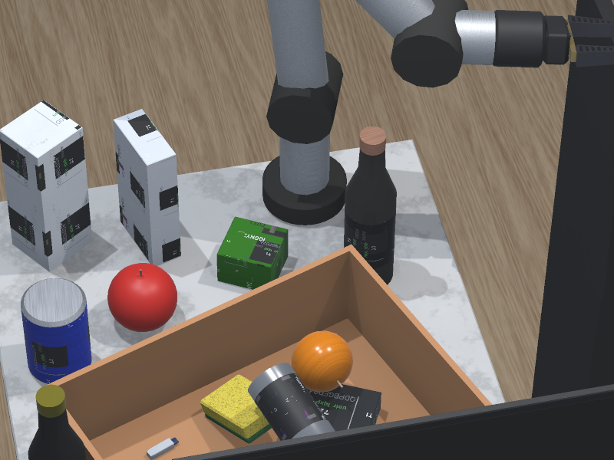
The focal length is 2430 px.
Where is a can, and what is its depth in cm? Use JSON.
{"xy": [55, 329], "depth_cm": 271.7}
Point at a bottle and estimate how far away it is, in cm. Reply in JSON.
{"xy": [371, 205], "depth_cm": 279.1}
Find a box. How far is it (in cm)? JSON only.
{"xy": [147, 187], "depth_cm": 281.9}
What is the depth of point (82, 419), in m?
2.701
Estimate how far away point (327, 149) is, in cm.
292.5
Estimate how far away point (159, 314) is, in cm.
280.8
